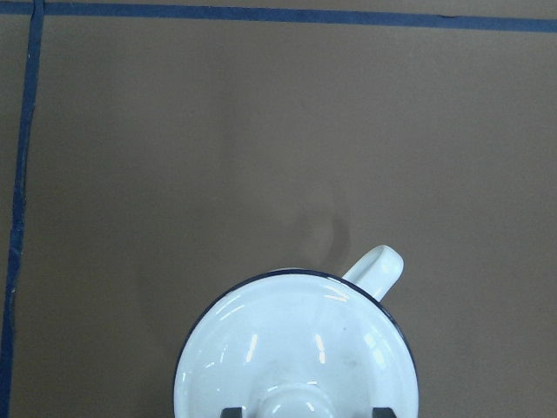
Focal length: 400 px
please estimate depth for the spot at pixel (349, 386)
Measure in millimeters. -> 183 mm
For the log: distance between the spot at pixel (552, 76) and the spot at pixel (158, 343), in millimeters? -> 337 mm
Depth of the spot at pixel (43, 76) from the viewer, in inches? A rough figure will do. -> 12 in
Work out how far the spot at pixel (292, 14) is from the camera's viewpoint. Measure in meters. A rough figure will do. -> 0.29 m
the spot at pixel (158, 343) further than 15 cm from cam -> yes
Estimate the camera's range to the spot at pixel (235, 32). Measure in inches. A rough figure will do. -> 12 in
